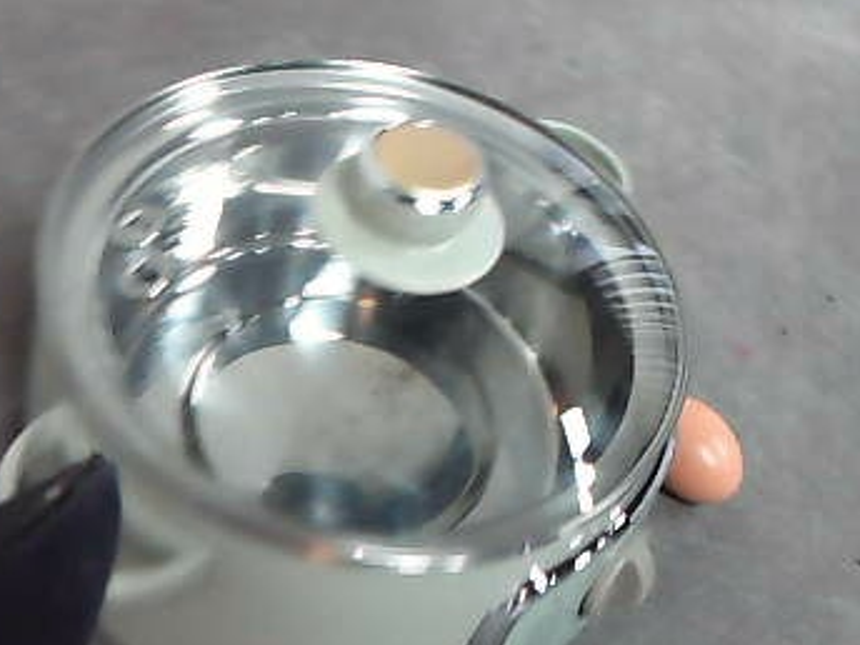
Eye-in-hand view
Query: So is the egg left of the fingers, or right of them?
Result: I'd say right.
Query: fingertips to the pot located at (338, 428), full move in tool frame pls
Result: Go 72 mm to the left, 177 mm down and 331 mm forward.
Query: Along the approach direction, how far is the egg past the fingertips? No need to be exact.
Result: Estimated 364 mm.
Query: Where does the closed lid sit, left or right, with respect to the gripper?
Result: left
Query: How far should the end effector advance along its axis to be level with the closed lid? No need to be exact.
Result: Approximately 372 mm.
